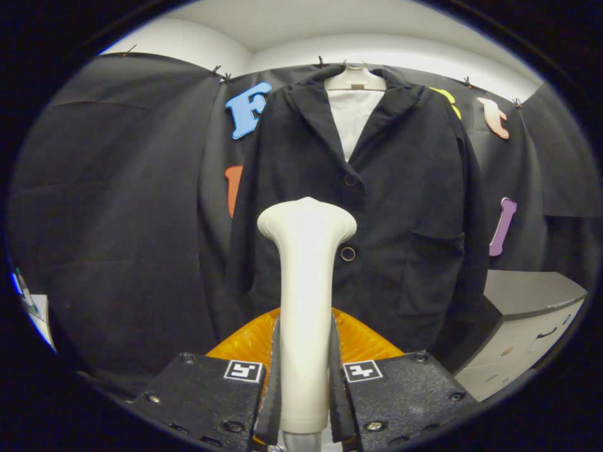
Operator: What is the distance between point [316, 285] and point [181, 188], measured point to point? Measure in inches.
Robot: about 34.2 inches
Operator: Distance, point [304, 114] to point [276, 180]? Measure in inches.
Robot: about 5.7 inches
Operator: Determine the distance from point [370, 157] to point [474, 274]. Measure in inches.
Robot: about 11.6 inches
Operator: How far away from the viewer does point [304, 114] sit? Measure in inches.
Robot: about 11.9 inches
Operator: Give the depth of point [316, 285] relative to the camera. Measure in inches.
Robot: about 4.8 inches
Operator: I need to know if point [474, 274] is closer than 4.4 inches to the camera. (Y/N)
Robot: N
Operator: farther from camera: point [181, 188] or point [348, 344]?
Robot: point [181, 188]
Operator: Point [370, 157] closer than 20 inches to the lens? (Y/N)
Robot: Y
